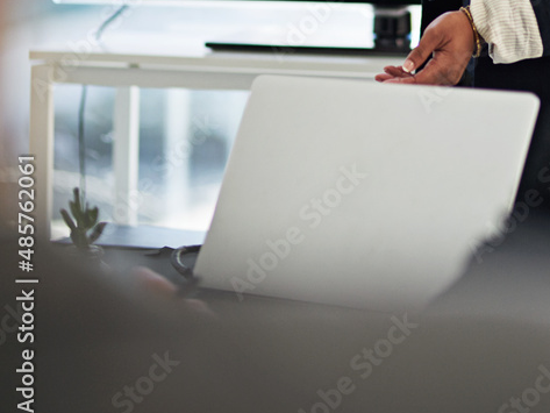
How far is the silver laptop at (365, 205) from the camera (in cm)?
287.9
